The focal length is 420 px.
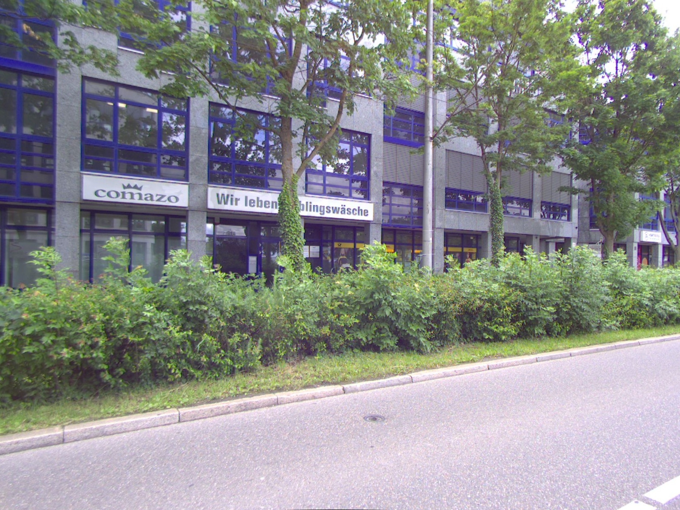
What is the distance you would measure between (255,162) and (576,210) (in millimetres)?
26330

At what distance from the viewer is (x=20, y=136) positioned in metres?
12.4

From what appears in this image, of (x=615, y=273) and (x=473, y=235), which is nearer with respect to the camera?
(x=615, y=273)

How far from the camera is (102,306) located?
4.43 m

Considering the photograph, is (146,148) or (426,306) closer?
(426,306)

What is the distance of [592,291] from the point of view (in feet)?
29.9

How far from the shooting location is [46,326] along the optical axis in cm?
410

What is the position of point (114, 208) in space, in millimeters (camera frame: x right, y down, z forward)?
(-8326, -1654, 15421)

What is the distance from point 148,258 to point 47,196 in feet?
14.1

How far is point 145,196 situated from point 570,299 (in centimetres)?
1223

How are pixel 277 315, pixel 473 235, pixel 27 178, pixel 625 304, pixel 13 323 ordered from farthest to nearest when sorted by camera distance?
pixel 473 235 → pixel 27 178 → pixel 625 304 → pixel 277 315 → pixel 13 323

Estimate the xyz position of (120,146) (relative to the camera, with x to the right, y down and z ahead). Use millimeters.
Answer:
(-6930, -3284, 13252)

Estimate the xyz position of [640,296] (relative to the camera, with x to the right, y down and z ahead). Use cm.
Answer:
(713, 95, 993)

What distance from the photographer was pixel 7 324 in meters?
4.00

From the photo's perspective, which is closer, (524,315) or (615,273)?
(524,315)

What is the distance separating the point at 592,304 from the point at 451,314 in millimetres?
3360

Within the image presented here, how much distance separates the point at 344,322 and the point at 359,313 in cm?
38

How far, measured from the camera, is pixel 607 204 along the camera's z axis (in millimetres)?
19628

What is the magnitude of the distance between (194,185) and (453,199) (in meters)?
12.5

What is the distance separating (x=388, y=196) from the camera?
760 inches

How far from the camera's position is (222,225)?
17488 mm

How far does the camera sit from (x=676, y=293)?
36.1 feet

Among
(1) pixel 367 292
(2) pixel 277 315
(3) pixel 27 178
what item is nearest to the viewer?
(2) pixel 277 315
